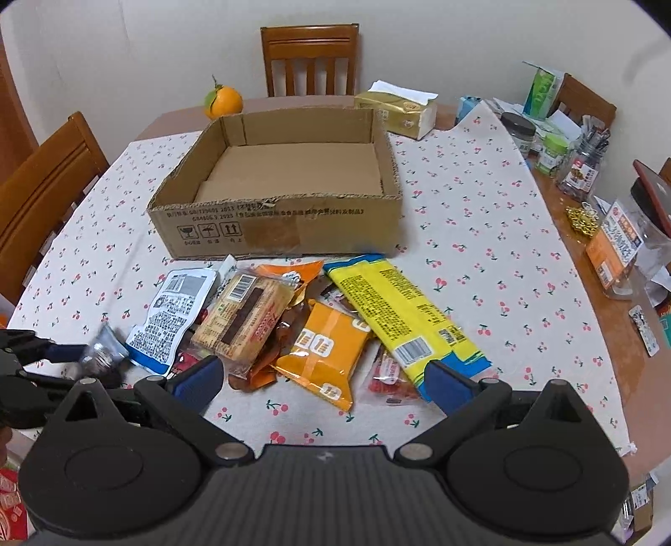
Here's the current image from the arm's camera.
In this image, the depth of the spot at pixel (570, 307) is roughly 11.1 in.
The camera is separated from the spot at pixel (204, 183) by 15.4 in.
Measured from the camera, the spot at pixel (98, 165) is 20.0 in away.
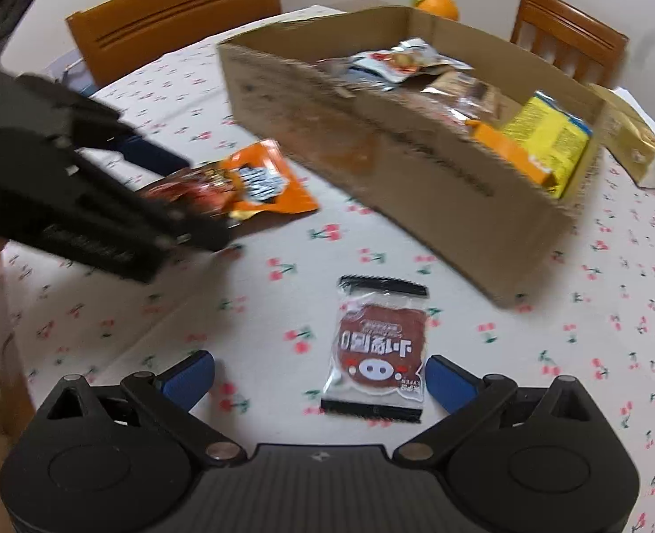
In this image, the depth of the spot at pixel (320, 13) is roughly 17.6 in.
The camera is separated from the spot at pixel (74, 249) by 3.2 in.
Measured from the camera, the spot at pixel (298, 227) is 7.6 in away.
